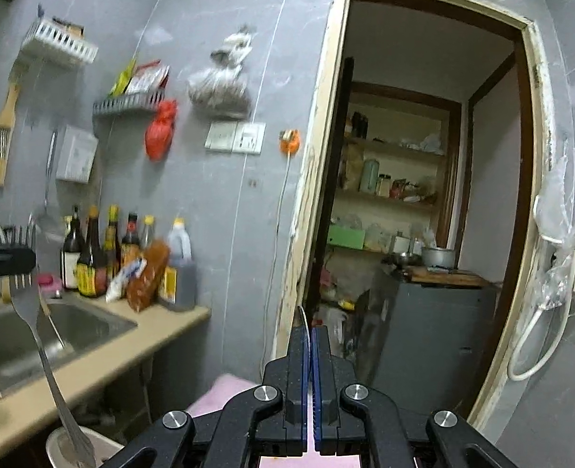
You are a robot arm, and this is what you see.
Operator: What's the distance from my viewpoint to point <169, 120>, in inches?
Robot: 30.8 inches from the camera.
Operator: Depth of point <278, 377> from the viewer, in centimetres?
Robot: About 8.6 centimetres from the camera.
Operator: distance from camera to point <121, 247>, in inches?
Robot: About 31.8 inches from the camera.
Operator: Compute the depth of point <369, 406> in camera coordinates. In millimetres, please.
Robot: 67 millimetres, roughly.
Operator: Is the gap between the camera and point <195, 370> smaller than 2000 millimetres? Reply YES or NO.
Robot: YES
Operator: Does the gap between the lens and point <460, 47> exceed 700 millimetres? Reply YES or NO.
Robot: YES
